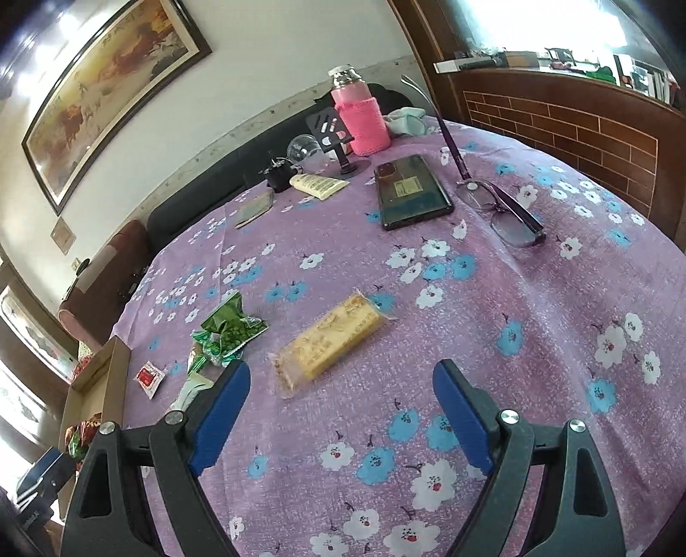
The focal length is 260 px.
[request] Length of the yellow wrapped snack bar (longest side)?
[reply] approximately 0.092 metres
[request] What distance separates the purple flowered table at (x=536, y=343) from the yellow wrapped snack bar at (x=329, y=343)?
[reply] approximately 0.133 metres
